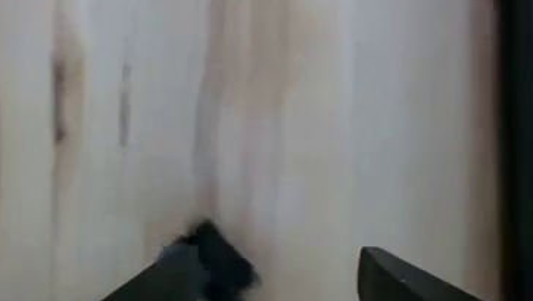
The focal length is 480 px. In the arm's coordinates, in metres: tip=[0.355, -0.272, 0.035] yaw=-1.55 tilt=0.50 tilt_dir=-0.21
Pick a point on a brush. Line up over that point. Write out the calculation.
Brush: at (228, 269)
Where the gripper would land: (251, 258)
Error right in the image ≈ -0.007 m
Error up in the image ≈ -0.003 m
Image right, in the arm's axes = (cos(yaw), sin(yaw)) = (cos(-1.55), sin(-1.55)) = (0.021, -1.000)
Image up, in the arm's axes = (-sin(yaw), cos(yaw)) = (1.000, 0.021)
Move = error right × image right + error up × image up = -0.007 × (0.021, -1.000) + (-0.003) × (1.000, 0.021) = (-0.003, 0.007) m
Goal = tip + move = (0.355, -0.272) + (-0.003, 0.007) = (0.352, -0.265) m
Distance to move = √((-0.003)² + 0.007²) = 0.008 m
Lined up before moving (within 0.02 m)? 0.008 < 0.02, so yes
